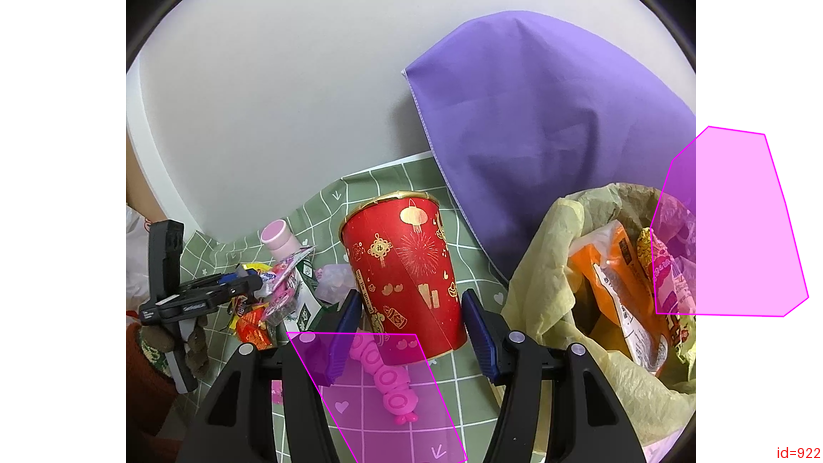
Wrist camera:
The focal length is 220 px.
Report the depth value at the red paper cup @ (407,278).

9.4 centimetres

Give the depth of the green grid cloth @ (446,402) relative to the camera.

14.6 centimetres

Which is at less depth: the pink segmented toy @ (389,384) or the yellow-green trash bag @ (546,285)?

The yellow-green trash bag

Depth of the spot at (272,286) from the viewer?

22.2 centimetres

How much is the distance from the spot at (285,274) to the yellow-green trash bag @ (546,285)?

26.3 centimetres

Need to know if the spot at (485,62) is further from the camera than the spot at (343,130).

No

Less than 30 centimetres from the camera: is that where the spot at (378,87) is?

Yes

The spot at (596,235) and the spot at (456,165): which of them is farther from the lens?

The spot at (456,165)

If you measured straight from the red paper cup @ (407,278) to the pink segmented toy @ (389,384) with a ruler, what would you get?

12.7 centimetres

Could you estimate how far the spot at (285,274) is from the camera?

23.1 centimetres

